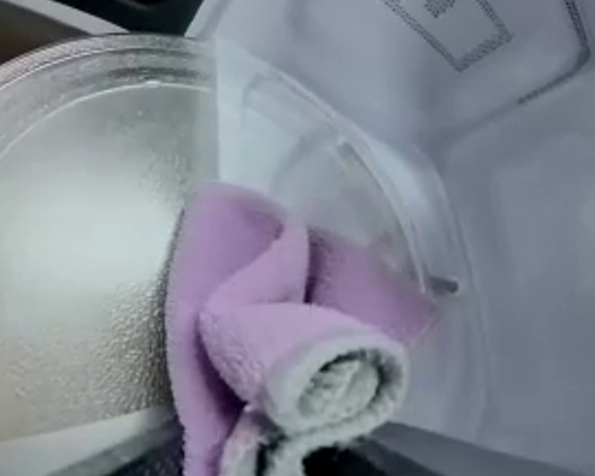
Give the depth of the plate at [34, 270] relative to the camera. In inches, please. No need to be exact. About 4 inches.
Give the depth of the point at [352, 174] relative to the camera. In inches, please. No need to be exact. About 9 inches.
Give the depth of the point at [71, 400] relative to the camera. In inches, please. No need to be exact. About 4 inches.
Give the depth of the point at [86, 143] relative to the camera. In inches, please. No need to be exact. About 5 inches.
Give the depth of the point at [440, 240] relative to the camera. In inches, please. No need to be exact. About 11 inches.
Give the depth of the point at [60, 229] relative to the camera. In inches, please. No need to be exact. About 4 inches.
